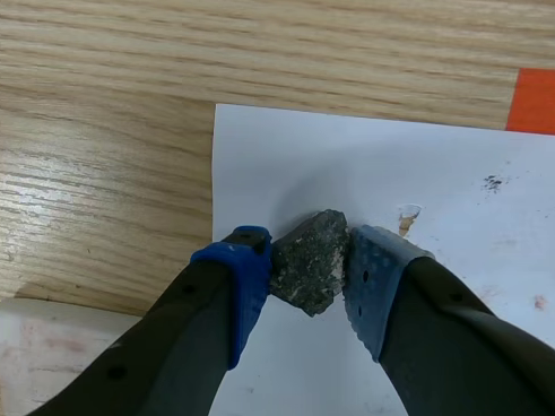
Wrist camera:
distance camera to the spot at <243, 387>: 14.4cm.
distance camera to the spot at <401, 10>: 10.0cm.
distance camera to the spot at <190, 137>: 11.5cm.
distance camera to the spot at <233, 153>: 11.5cm.
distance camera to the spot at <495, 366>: 7.8cm.
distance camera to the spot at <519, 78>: 10.2cm.
